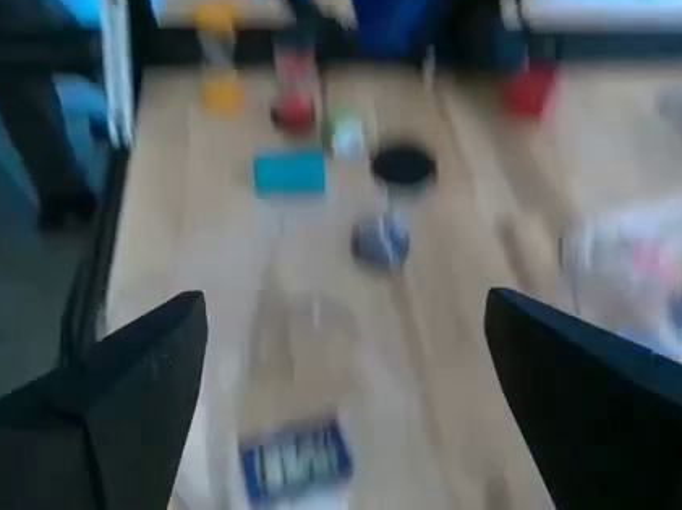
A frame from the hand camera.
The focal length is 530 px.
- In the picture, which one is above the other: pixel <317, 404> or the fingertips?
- The fingertips
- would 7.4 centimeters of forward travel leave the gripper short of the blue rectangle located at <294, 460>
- Yes
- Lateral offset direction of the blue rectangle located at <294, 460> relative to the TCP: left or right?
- Left
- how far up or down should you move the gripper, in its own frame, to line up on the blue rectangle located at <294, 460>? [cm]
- Down by 18.8 centimeters
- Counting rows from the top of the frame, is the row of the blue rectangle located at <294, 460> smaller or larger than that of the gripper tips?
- Larger
